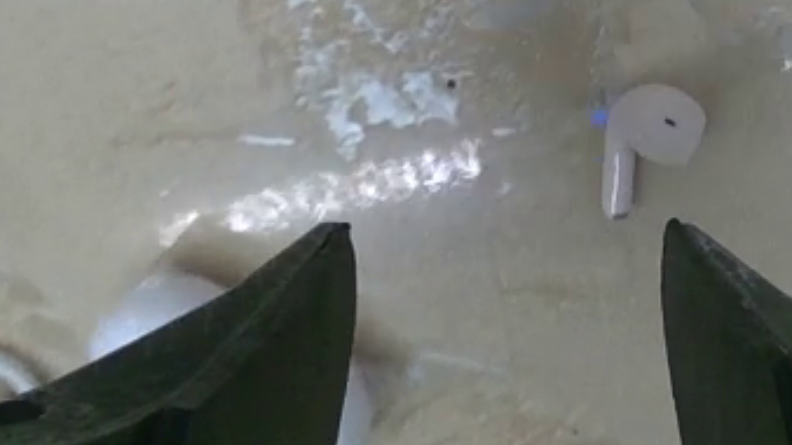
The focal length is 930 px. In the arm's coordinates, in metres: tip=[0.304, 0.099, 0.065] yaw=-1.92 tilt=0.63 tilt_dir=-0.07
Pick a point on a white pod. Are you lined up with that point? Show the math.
White pod: pixel (654, 125)
Spot straight below the gripper: (553, 158)
Offset right in the image ≈ 0.020 m
Offset up in the image ≈ 0.008 m
Image right, in the arm's axes = (cos(yaw), sin(yaw)) = (cos(-1.92), sin(-1.92)) = (-0.342, -0.940)
Image up, in the arm's axes = (-sin(yaw), cos(yaw)) = (0.940, -0.342)
Move = offset right * image right + offset up * image up = 0.020 * (-0.342, -0.940) + 0.008 * (0.940, -0.342) = (0.001, -0.022) m
Target = tip + move = (0.304, 0.099) + (0.001, -0.022) = (0.305, 0.077) m
Length of the move = sqrt(0.001^2 + (-0.022)^2) = 0.022 m
Lined up (within 0.02 m)? 0.022 >= 0.02, so no
